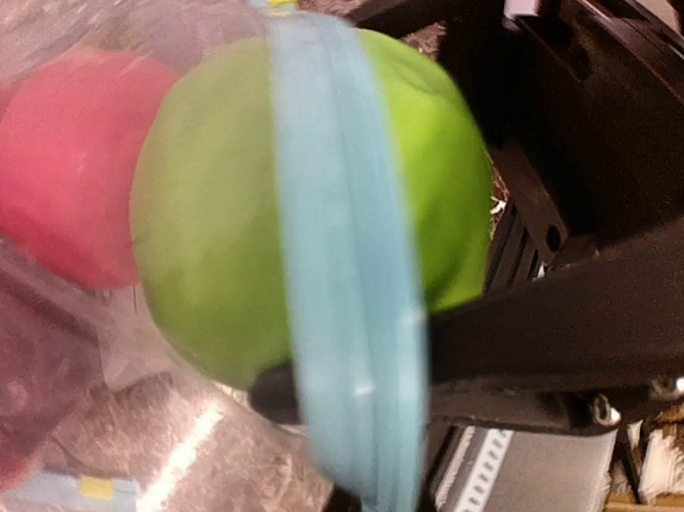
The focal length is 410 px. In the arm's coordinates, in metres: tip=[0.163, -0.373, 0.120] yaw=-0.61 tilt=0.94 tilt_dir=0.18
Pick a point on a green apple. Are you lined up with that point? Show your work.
Green apple: at (212, 164)
Where the gripper would land if it went straight down: (215, 419)
Offset right in the picture ~ -0.051 m
Offset up in the picture ~ 0.062 m
Picture right, in the arm's axes = (cos(yaw), sin(yaw)) = (cos(-0.61), sin(-0.61)) = (0.820, -0.573)
Picture up, in the arm's axes = (-sin(yaw), cos(yaw)) = (0.573, 0.820)
Move = offset right * picture right + offset up * picture up = -0.051 * (0.820, -0.573) + 0.062 * (0.573, 0.820) = (-0.006, 0.080) m
New position = tip + move = (0.163, -0.373) + (-0.006, 0.080) = (0.157, -0.293) m
Length of the move = sqrt((-0.006)**2 + 0.080**2) = 0.080 m
Lined up (within 0.02 m)? 0.080 >= 0.02, so no
